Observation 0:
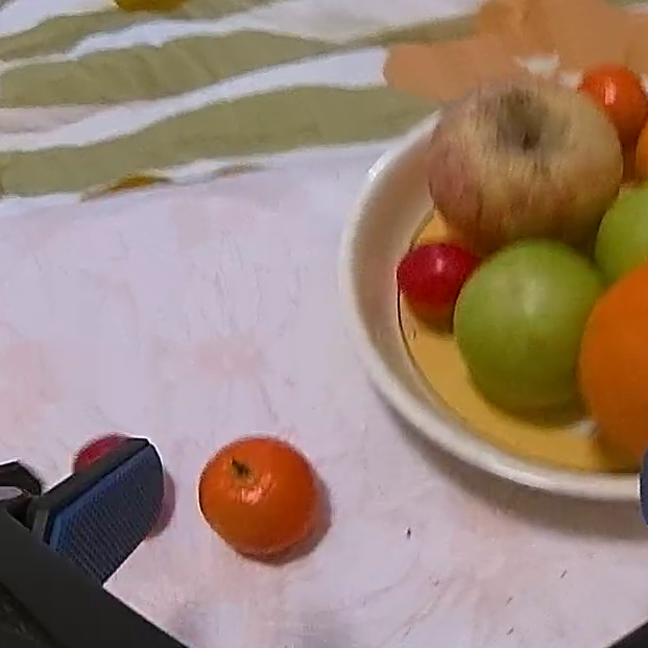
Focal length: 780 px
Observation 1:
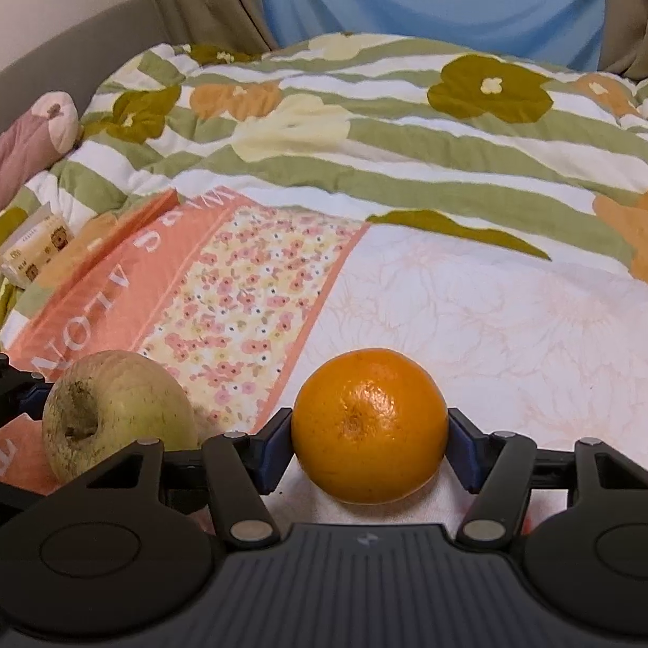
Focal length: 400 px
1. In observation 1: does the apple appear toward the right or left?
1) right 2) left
2
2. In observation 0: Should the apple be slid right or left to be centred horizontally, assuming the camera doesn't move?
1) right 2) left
2
